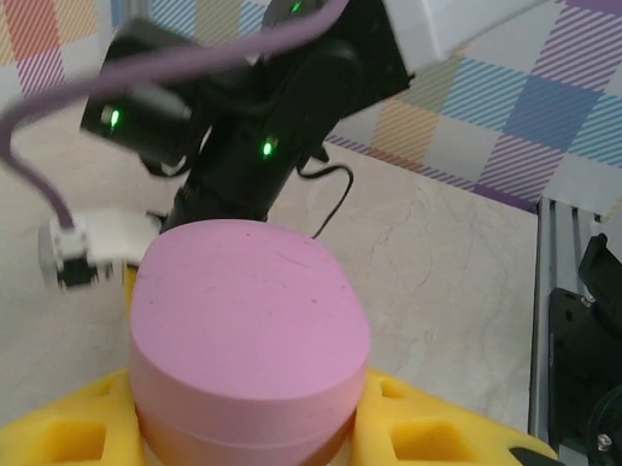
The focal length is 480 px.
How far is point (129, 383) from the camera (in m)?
0.08
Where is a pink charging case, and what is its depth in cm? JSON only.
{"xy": [252, 334], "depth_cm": 6.8}
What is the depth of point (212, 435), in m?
0.06
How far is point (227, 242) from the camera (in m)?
0.09
